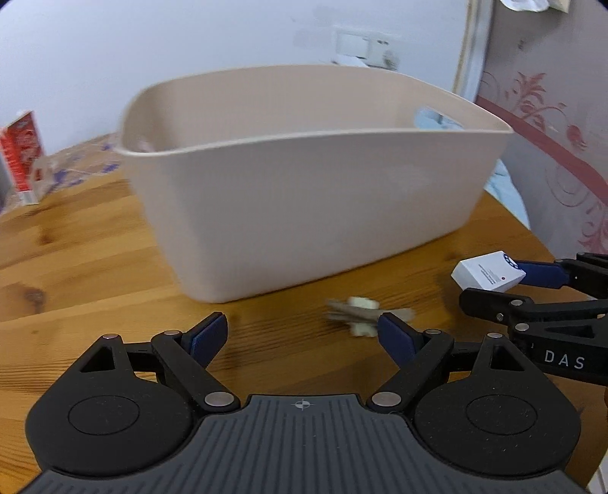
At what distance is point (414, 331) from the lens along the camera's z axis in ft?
0.357

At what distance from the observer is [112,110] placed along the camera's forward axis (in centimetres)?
41.1

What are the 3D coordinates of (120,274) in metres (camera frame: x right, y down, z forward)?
(-0.153, 0.021, 0.199)

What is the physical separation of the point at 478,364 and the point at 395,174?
0.106 m

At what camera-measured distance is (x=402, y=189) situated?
15.7 cm

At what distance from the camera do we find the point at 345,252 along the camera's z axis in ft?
0.612

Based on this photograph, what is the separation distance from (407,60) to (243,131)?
528 mm

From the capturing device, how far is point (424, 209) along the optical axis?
0.607ft

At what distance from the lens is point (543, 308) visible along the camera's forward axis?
0.100 m

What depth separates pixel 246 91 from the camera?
25.9cm

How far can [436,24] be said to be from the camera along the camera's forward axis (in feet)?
1.582

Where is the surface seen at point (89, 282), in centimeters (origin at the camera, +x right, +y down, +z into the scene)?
(-18.2, 2.8, 19.0)

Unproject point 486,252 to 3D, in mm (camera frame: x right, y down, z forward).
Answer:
(182, 3, 240)

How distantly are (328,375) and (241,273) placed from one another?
3.15 inches

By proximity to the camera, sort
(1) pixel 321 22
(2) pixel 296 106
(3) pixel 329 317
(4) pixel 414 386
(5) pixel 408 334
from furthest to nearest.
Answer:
(1) pixel 321 22 > (2) pixel 296 106 > (3) pixel 329 317 > (5) pixel 408 334 > (4) pixel 414 386

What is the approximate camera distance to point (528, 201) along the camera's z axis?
1.771 feet

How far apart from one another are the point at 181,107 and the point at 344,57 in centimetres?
37.6

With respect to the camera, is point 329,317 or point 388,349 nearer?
point 388,349

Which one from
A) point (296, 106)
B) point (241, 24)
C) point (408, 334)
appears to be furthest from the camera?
point (241, 24)

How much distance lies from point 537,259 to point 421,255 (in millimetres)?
162

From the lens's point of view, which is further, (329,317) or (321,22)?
(321,22)

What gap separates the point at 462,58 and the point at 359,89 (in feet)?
1.844

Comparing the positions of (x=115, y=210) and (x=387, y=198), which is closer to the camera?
(x=387, y=198)
